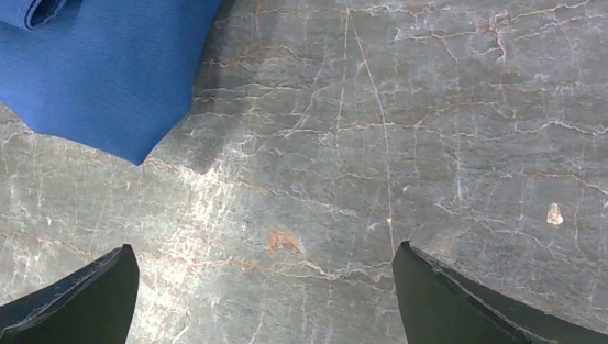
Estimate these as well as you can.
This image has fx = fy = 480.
- How far back from the lens is the surface at (238, 121) in m?
- about 0.251 meters
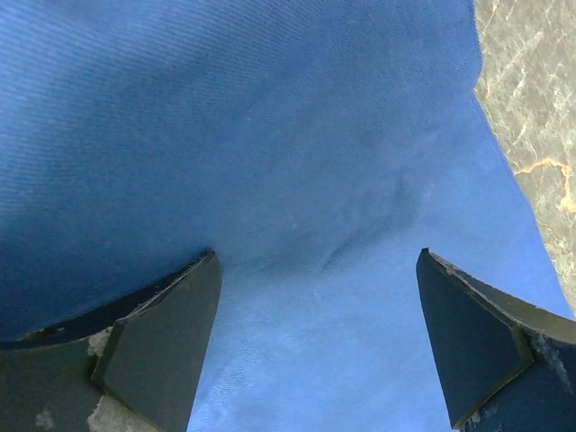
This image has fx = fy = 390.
- How far back from the lens is the surface at (515, 215) in m?
- about 0.214 meters
